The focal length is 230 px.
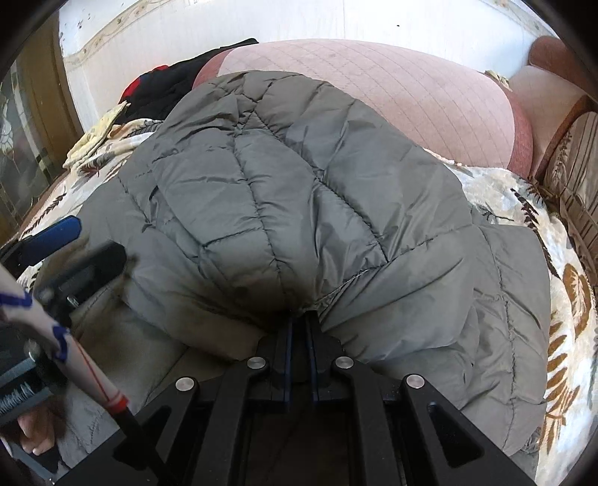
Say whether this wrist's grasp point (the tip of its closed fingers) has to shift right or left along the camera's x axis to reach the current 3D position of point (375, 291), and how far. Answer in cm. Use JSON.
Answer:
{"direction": "right", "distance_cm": 3.4}

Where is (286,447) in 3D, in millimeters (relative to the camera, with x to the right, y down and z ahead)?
(-4, 89, 81)

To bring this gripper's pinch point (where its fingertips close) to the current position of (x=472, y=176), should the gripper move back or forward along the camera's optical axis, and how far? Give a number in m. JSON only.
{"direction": "forward", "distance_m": 0.167}

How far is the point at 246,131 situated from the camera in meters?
0.13

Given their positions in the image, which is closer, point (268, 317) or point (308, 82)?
point (268, 317)

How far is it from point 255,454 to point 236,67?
549 mm

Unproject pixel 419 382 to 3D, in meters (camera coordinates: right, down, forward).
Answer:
(0.041, 0.041, 0.060)

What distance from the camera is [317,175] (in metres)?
0.12

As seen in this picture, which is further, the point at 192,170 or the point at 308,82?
the point at 308,82

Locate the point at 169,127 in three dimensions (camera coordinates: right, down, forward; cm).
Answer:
(-8.7, -9.1, 12.2)

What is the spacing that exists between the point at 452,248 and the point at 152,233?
160 mm

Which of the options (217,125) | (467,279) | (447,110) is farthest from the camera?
(447,110)

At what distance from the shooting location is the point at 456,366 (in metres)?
0.07

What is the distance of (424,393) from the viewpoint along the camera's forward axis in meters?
0.06

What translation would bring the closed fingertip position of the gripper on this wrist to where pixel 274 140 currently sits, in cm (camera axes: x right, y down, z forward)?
(-1.4, -11.1, 0.1)

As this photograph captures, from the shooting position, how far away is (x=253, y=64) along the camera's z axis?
323 mm

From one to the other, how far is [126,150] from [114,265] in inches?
19.74

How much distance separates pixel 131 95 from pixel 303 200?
82.8 cm

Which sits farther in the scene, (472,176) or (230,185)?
(472,176)

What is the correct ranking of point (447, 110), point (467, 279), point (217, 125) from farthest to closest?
point (447, 110), point (217, 125), point (467, 279)

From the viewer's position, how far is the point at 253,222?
0.10 meters

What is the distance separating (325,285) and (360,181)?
0.183 feet

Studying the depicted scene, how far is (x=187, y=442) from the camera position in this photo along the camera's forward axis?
0.04 metres

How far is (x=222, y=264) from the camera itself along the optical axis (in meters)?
0.10

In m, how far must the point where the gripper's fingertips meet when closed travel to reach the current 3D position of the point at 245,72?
0.19

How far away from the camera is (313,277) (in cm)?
10.1

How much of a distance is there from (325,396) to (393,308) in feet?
0.16
